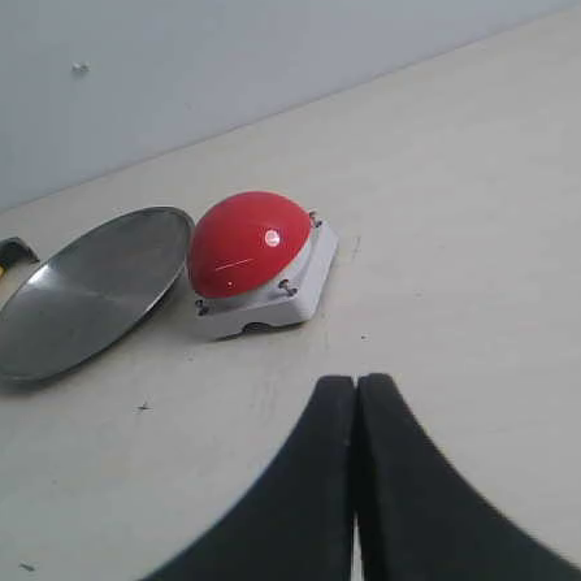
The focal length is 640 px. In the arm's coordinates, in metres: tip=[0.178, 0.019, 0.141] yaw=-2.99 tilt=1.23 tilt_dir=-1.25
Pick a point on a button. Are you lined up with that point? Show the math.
Button: at (251, 246)
Going straight down, the gripper lands: below the image
Offset right in the image ≈ -0.125 m
Offset up in the image ≈ 0.235 m
Image right, in the arm's axes = (cos(yaw), sin(yaw)) = (cos(-2.99), sin(-2.99)) = (-0.989, -0.151)
Image up, in the arm's axes = (-sin(yaw), cos(yaw)) = (0.151, -0.989)
Move = offset right * image right + offset up * image up = -0.125 * (-0.989, -0.151) + 0.235 * (0.151, -0.989) = (0.159, -0.214) m
New position = tip + move = (0.178, 0.019) + (0.159, -0.214) = (0.337, -0.195) m
Distance to move = sqrt(0.159^2 + (-0.214)^2) = 0.267 m
Lined up (within 0.02 m)? 0.267 >= 0.02, so no
